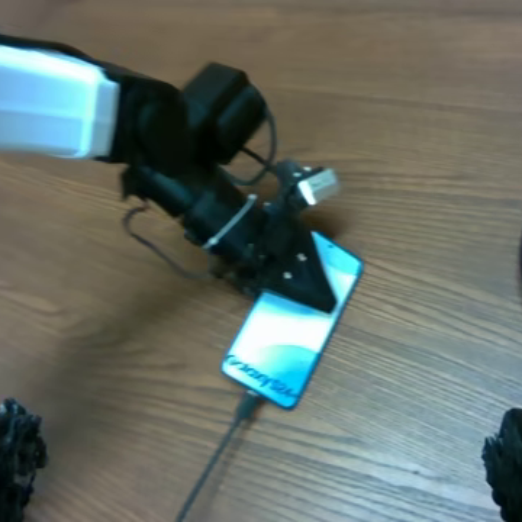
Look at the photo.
### How far off is the phone from the hand's fingertips?
a: 669 millimetres
b: 1303 millimetres
c: 344 millimetres
c

